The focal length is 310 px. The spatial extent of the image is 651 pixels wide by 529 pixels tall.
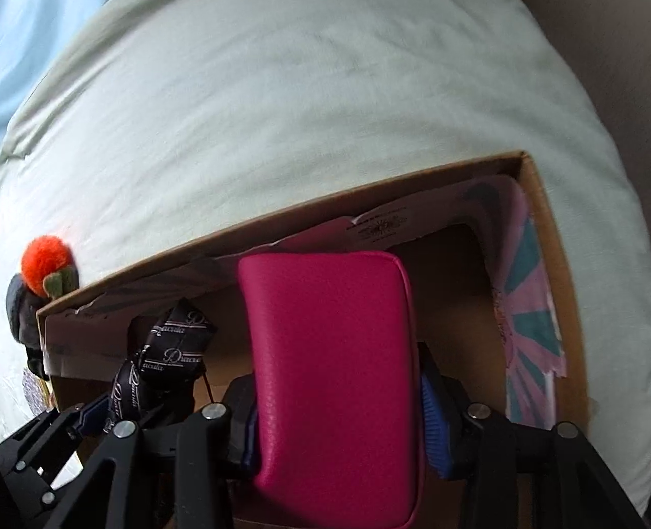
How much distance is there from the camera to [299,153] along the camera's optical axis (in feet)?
0.667

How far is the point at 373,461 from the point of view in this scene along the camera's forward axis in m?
0.079

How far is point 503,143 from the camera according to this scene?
166 mm

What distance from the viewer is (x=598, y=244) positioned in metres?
0.146

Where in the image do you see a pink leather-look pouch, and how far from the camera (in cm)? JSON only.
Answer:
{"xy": [333, 382], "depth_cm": 8.9}

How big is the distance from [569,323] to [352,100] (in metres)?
0.188

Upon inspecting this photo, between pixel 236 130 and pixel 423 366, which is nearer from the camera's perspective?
pixel 423 366

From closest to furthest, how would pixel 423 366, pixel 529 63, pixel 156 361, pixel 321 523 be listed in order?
pixel 321 523 < pixel 423 366 < pixel 156 361 < pixel 529 63

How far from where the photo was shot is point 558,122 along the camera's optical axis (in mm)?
153

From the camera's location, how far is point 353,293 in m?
0.104

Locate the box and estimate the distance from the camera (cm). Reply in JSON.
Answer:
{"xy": [291, 214], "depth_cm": 10.5}

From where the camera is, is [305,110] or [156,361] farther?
[305,110]

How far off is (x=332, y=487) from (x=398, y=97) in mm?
215

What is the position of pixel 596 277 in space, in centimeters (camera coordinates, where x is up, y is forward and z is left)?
(-0.7, 14.6, -17.6)

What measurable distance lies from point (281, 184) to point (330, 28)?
0.144 m

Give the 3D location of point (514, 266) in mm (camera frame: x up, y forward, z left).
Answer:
(0, 118, -82)

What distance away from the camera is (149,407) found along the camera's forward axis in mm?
129

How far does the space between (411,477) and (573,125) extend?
9.12 inches

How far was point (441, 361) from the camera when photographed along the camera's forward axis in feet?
0.558
